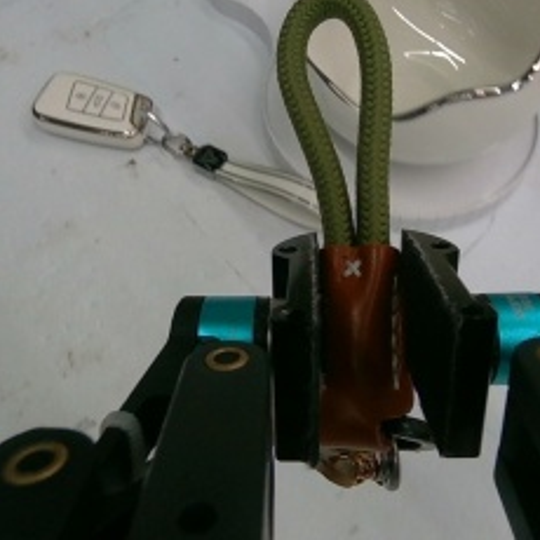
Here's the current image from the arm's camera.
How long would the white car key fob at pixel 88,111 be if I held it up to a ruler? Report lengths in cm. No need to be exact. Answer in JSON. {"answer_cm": 7}
